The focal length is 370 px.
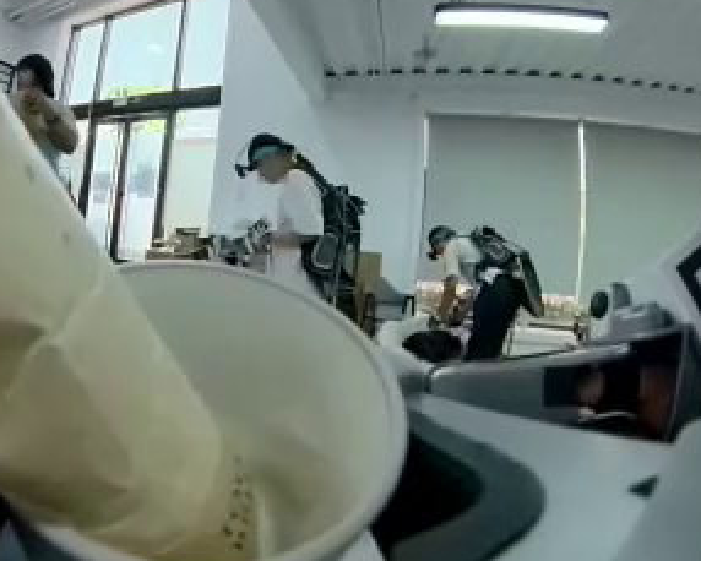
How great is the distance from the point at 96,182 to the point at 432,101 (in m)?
4.924

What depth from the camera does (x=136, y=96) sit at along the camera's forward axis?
441.4cm

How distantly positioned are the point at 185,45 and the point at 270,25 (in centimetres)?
306.2

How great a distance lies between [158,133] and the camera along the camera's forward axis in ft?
14.959

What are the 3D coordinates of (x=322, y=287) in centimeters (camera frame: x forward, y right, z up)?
(154.0, -11.0, -3.1)

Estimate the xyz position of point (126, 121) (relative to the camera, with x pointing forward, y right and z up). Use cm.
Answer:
(454.3, -326.5, 244.7)

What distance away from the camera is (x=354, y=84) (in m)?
3.971

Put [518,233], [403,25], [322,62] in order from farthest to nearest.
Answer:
[518,233] > [322,62] > [403,25]

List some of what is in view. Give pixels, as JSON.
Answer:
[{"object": "cup", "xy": [221, 498]}]

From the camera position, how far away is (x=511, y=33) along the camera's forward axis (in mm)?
3058

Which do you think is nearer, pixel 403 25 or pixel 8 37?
pixel 403 25

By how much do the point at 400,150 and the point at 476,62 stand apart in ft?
3.975

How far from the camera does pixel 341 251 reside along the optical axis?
61.24 inches

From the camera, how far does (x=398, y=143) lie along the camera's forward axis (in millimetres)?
4071

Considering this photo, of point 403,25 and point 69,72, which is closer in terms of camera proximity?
point 403,25

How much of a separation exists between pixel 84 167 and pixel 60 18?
3036 mm

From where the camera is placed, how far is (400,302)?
400.2 cm

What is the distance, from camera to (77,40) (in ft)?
14.433
